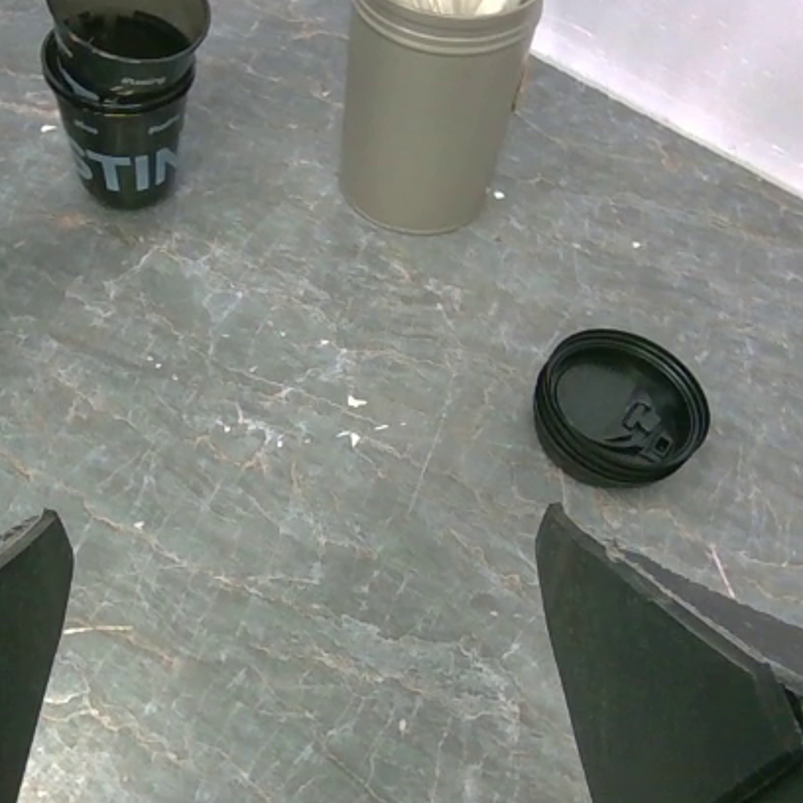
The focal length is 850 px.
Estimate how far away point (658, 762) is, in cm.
9.9
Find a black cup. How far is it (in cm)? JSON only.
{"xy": [126, 4], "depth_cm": 49.6}
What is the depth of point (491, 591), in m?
0.44
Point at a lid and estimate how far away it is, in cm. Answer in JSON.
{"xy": [618, 394], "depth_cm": 47.7}
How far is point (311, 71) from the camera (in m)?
0.65
